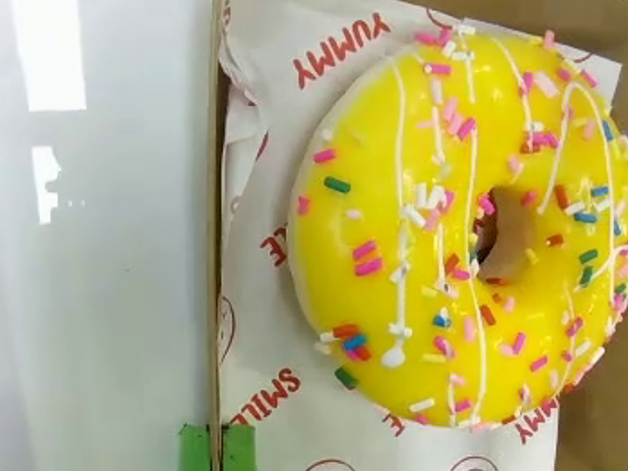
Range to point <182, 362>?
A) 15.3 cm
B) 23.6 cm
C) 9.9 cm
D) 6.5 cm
A
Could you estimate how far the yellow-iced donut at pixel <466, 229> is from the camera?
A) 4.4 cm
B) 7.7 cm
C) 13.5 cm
C
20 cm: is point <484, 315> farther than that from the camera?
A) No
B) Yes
A
